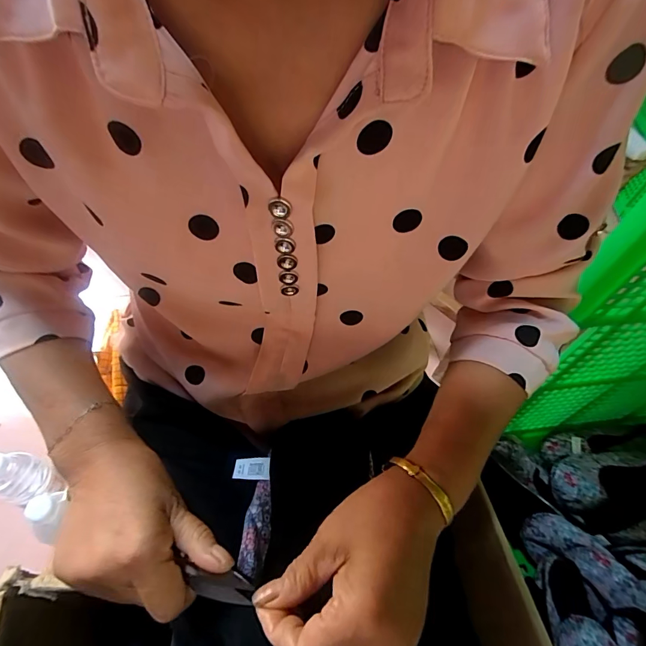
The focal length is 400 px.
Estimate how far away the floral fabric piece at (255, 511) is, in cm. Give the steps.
Endpoints: (251, 458), (255, 582)
Real size ≈ 10.0 cm
Size in the image = √((255 − 251)² + (582 − 458)²) = 124 px
Depth = focal length × real size / size in the image = 400 × 10.0 / 124 = 32.3 cm
